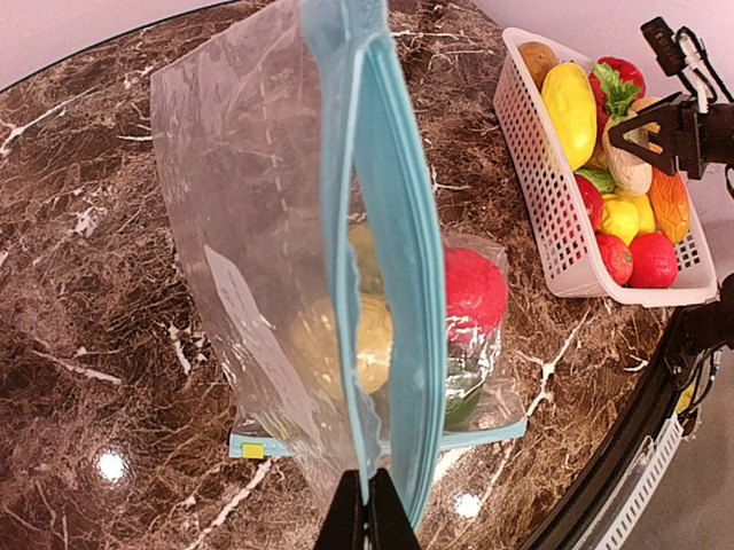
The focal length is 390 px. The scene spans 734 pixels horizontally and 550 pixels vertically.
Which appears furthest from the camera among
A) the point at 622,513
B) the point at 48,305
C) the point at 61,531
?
the point at 622,513

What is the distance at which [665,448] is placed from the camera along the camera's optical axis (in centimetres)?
35.8

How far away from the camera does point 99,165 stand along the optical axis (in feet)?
0.990

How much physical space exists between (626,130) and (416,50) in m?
0.298

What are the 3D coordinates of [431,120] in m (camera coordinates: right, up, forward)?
(0.086, 0.180, 0.426)

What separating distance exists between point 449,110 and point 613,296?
29.2 cm

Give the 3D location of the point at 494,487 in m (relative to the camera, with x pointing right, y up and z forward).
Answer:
(0.120, -0.184, 0.295)

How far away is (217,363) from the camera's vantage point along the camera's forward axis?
0.277 meters

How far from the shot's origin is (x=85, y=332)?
25.4cm

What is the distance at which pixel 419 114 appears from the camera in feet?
1.392

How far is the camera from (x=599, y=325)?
1.277ft

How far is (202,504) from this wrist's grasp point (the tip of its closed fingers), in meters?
0.214

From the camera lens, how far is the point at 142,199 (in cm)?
30.3

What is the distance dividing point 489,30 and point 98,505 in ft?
2.647

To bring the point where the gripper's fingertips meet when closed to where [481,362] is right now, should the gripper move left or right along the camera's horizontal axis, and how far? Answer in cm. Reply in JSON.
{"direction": "right", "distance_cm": 8.6}

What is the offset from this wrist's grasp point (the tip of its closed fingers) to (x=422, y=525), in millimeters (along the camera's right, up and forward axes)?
(50, -146, 178)

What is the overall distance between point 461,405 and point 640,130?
33.3 cm

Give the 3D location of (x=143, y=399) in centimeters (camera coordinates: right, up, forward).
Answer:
(-15.7, -9.1, 25.2)

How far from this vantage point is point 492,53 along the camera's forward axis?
0.531m

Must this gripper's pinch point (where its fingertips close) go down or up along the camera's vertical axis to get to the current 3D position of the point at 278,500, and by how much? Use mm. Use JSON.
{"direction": "down", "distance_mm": 109}

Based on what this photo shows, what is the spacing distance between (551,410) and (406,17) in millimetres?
560

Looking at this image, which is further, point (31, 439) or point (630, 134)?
point (630, 134)

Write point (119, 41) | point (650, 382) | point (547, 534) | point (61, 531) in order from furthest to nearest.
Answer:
point (650, 382) → point (119, 41) → point (547, 534) → point (61, 531)

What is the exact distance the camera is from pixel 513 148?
422 mm

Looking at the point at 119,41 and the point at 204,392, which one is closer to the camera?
the point at 204,392
